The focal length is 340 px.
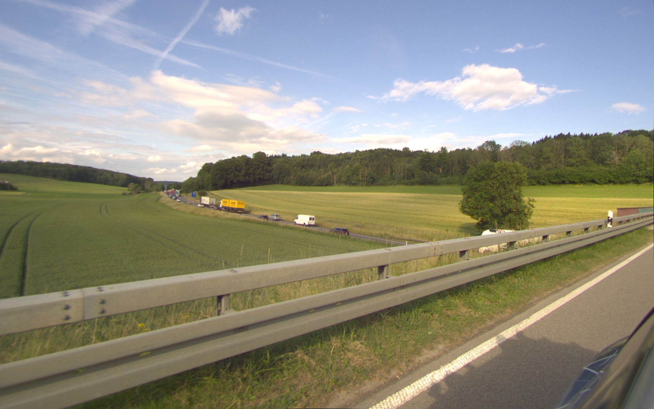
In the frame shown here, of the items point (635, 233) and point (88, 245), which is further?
point (88, 245)

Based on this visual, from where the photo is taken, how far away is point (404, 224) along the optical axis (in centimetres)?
7918

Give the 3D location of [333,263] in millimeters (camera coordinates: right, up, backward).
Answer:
(1093, -6050, -33535)

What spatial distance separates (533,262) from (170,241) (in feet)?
149

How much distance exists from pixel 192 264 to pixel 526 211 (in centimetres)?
5187

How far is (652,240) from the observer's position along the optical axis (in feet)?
44.7

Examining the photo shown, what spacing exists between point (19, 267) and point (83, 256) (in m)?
5.19

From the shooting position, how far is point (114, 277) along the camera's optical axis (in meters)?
26.7

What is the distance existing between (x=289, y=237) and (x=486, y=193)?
34168 mm

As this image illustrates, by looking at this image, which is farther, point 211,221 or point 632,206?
point 211,221

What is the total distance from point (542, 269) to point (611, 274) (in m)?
1.74

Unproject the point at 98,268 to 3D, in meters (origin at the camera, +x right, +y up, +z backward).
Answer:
(-19.66, -5.67, -29.61)

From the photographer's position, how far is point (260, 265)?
3154 centimetres

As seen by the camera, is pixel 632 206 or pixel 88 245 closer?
pixel 632 206

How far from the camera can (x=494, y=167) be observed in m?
56.4

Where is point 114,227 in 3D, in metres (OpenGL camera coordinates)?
(-35.95, -4.43, -58.37)

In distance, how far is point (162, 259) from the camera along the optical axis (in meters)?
34.6

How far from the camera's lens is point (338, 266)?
32.4m

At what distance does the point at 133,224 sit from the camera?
66.0 meters

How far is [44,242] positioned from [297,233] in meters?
33.3

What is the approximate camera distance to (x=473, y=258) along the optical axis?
9732 mm

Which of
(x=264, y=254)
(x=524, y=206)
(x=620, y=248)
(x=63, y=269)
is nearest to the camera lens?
(x=620, y=248)

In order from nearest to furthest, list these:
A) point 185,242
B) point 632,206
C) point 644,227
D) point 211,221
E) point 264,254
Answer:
point 644,227, point 632,206, point 264,254, point 185,242, point 211,221
